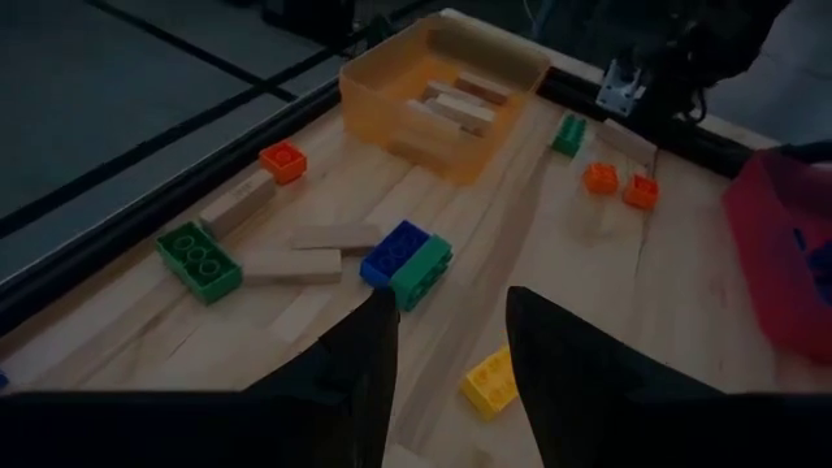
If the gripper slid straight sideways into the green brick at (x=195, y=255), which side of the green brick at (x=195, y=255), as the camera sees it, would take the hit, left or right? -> Right
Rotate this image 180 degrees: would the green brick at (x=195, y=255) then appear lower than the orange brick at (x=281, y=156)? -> No
